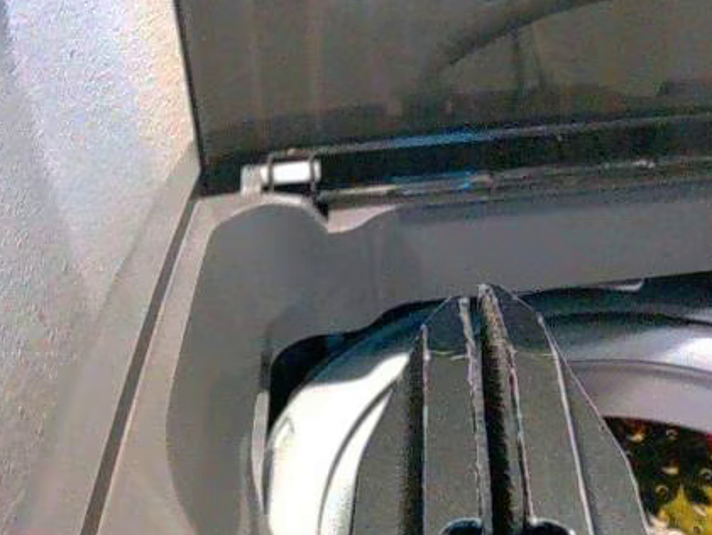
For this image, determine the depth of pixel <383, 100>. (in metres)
Pixel <383, 100> sits about 0.391 metres away.
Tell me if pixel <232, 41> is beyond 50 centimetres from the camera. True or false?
False
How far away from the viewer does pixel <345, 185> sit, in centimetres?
I'd say 38.7 centimetres.
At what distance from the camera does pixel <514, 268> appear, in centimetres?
It's 41.0 centimetres away.
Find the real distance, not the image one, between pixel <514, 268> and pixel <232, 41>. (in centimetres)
The distance is about 20.7 centimetres.
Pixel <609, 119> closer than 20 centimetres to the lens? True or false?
False
